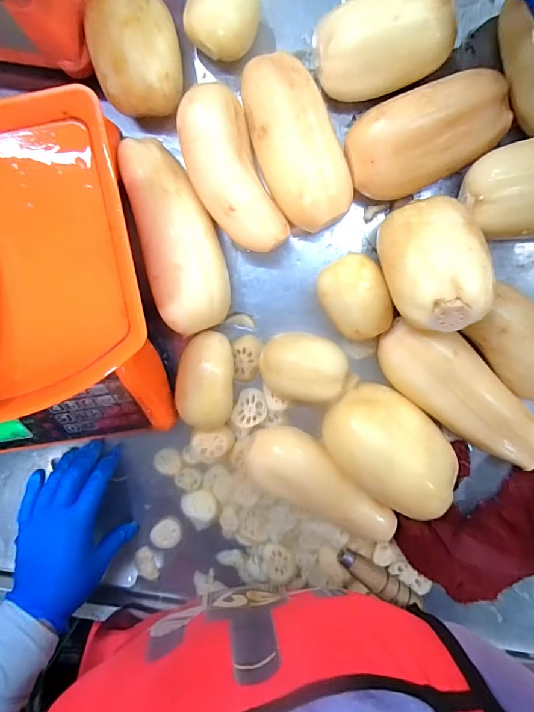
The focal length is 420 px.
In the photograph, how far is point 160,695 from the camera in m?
0.21

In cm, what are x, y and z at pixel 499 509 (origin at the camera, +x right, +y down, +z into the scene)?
(23.2, 15.3, 41.5)

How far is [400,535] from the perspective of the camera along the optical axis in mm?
415

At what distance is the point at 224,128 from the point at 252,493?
344 mm

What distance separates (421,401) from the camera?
37.7 cm

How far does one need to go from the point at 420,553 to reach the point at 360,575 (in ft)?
0.21

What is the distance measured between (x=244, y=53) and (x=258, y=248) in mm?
181

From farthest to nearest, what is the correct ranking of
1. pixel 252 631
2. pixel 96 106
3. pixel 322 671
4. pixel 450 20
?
pixel 450 20 → pixel 96 106 → pixel 252 631 → pixel 322 671

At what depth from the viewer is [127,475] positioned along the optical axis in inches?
18.32

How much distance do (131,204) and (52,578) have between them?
34.6cm

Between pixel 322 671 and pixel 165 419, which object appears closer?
pixel 322 671

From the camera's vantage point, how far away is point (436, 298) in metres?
0.32

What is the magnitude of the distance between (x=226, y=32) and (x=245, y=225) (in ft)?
0.55

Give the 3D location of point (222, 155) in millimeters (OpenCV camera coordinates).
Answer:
(-36, -163, 339)

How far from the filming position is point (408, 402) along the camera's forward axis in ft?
1.25

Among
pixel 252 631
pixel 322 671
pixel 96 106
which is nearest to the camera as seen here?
pixel 322 671

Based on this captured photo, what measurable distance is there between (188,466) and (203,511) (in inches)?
1.98

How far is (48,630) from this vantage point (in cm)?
36.0

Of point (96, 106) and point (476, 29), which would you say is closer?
point (96, 106)

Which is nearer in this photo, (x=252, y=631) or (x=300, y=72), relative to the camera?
(x=252, y=631)

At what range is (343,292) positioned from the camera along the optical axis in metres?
0.35

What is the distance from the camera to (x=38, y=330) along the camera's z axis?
1.078ft

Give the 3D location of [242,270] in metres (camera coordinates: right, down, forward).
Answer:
(-0.025, -0.087, 0.421)
